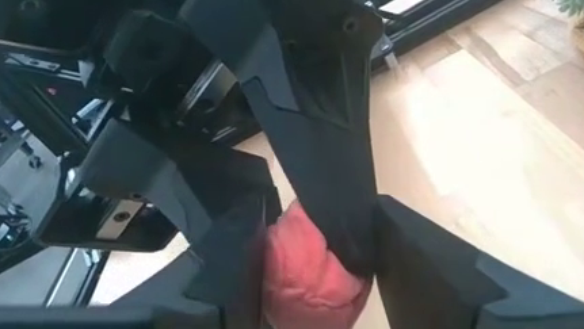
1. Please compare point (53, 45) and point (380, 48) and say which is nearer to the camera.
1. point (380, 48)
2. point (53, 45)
2.
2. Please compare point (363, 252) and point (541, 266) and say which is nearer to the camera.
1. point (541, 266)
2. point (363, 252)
2.
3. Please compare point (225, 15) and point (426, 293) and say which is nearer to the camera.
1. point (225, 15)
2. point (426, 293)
2.
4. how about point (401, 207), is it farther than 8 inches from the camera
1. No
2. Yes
1.
